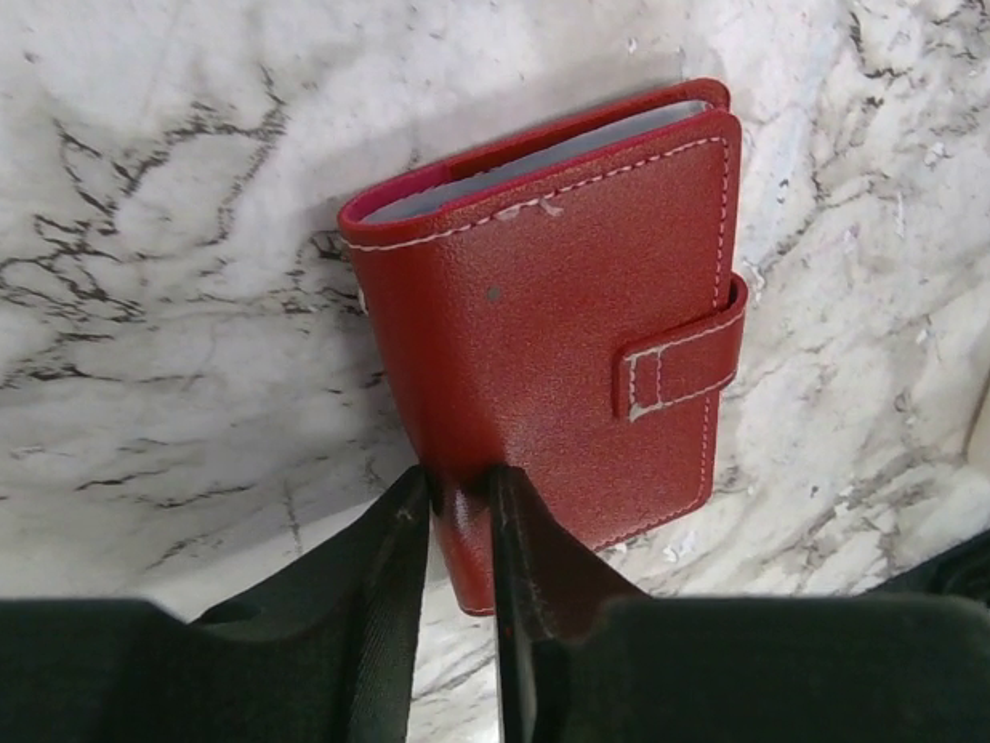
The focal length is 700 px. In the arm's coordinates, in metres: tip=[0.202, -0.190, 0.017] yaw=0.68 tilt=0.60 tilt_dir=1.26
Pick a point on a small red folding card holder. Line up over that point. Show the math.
Small red folding card holder: at (540, 249)
Going straight down, the gripper lands at: (460, 479)
Gap right in the picture: about 0.010 m
Gap up in the picture: about 0.054 m
Picture right, in the arm's axes = (cos(yaw), sin(yaw)) = (cos(0.68), sin(0.68)) = (0.778, 0.629)
Picture up, in the arm's axes = (-sin(yaw), cos(yaw)) = (-0.629, 0.778)
Move = gap right * picture right + gap up * picture up = 0.010 * (0.778, 0.629) + 0.054 * (-0.629, 0.778) = (-0.026, 0.048) m
Goal = tip + move = (0.202, -0.190) + (-0.026, 0.048) = (0.176, -0.142) m
Distance to move = sqrt((-0.026)^2 + 0.048^2) = 0.055 m
Lined up before moving (within 0.02 m)? 0.055 >= 0.02, so no
